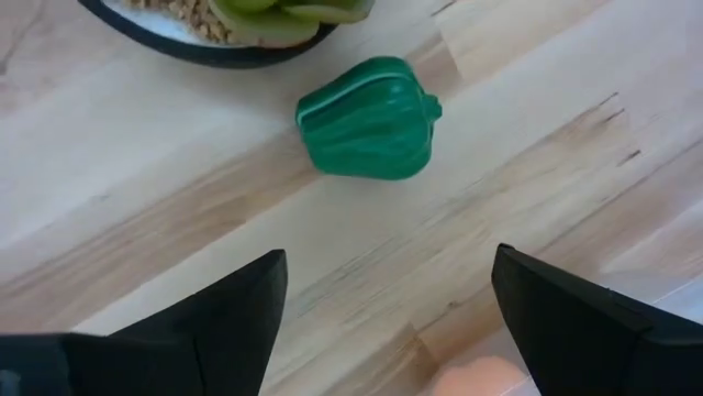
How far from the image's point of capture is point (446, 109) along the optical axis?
17.7 centimetres

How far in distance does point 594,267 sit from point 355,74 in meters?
0.180

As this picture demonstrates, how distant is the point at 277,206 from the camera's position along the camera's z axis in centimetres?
16.9

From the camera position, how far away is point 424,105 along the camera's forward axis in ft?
0.449

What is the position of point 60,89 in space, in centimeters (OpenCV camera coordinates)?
(-12.2, -4.6, 14.6)

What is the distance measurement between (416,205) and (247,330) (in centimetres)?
12.0

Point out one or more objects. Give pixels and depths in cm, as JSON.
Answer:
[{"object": "dark green pepper", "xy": [368, 119], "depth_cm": 13.4}]

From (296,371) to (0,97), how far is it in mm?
176

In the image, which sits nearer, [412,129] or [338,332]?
[412,129]

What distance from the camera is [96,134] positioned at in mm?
150

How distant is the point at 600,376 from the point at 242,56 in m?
0.117

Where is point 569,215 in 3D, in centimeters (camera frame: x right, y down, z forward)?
(12.1, 0.7, 19.9)

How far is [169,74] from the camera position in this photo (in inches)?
5.98

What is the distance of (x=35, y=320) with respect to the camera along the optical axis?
157mm

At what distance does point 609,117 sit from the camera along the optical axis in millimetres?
194

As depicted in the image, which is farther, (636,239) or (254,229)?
(636,239)

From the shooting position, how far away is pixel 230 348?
7.0 centimetres

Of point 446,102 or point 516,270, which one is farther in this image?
point 446,102
